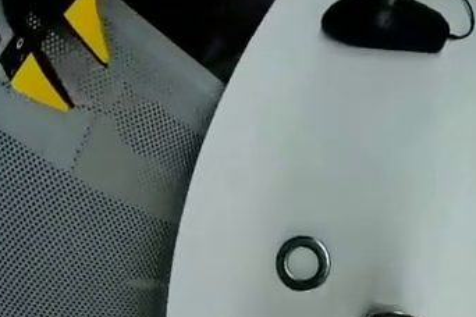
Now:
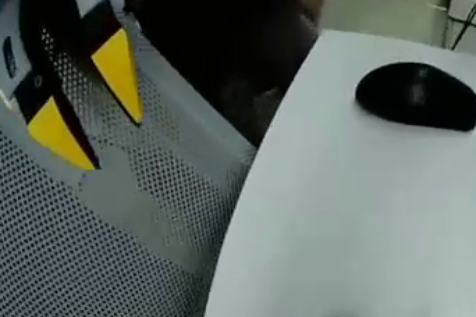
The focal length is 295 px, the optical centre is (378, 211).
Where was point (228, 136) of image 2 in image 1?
[197, 75]
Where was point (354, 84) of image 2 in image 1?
[320, 14]
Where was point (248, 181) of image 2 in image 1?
[216, 116]
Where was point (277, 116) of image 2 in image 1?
[246, 53]
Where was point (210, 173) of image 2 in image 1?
[180, 111]
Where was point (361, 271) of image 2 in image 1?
[325, 190]
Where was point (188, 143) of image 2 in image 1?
[158, 84]
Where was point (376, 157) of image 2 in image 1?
[342, 80]
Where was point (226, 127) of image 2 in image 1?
[194, 66]
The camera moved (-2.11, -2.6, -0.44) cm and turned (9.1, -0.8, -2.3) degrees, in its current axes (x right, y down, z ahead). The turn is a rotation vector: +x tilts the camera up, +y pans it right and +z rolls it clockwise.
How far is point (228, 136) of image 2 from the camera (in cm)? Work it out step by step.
Same point in image 1: (197, 75)
Lens distortion: too large to triangulate
Estimated depth ≈ 21.3 cm
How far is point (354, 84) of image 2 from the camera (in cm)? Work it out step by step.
Same point in image 1: (320, 14)
Lens distortion: too large to triangulate
Estimated depth ≈ 26.9 cm
